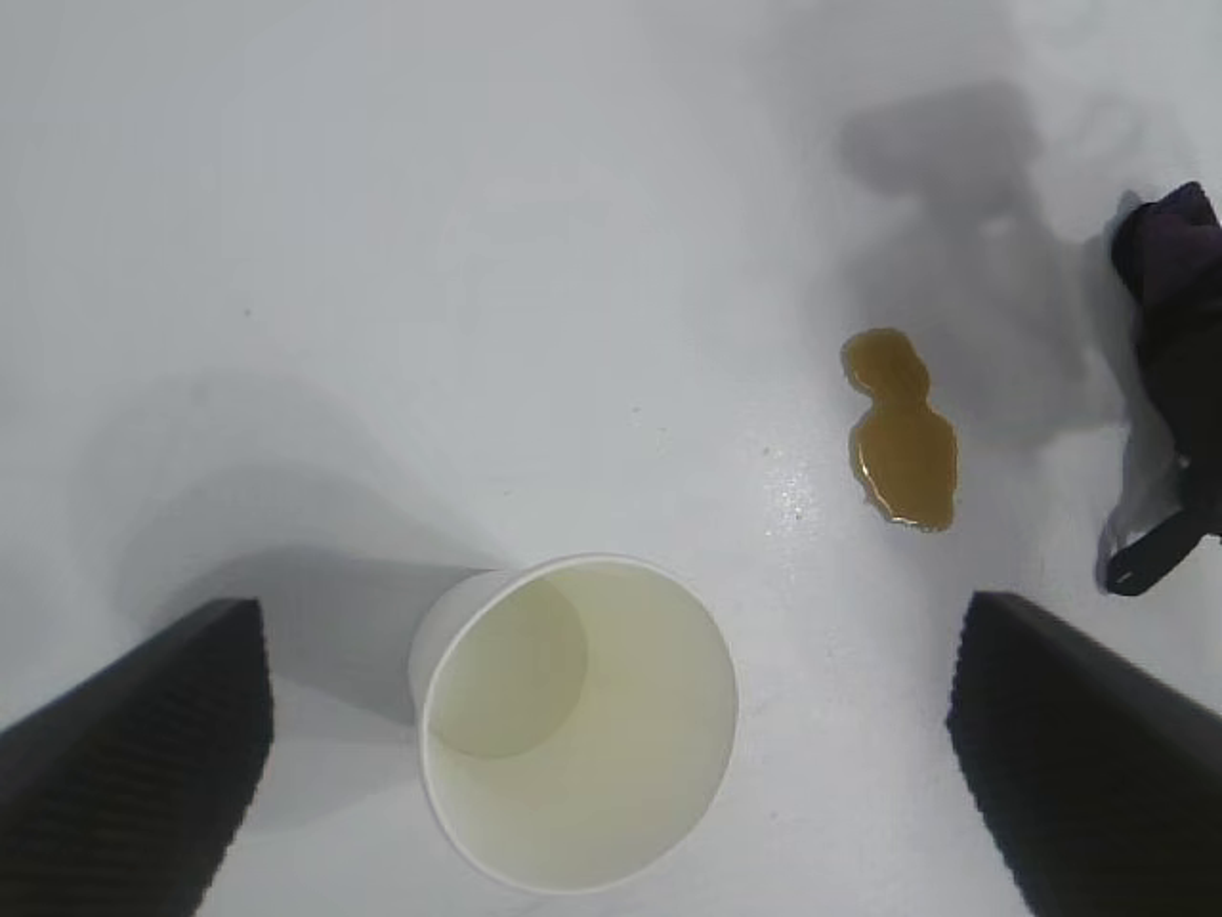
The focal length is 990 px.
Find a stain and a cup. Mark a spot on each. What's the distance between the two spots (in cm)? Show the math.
Stain: pixel (902, 447), depth ≈ 31.7 cm
Cup: pixel (575, 696), depth ≈ 27.4 cm
Gap in the image plane ≈ 12.3 cm
Depth gap = 31.7 - 27.4 = 4.3 cm
Distance = √(gap in the image plane² + depth gap²) = √(12.3² + 4.3²) = 13.0 cm
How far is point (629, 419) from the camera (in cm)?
28.9
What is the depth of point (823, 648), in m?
0.308
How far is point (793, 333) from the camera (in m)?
0.312
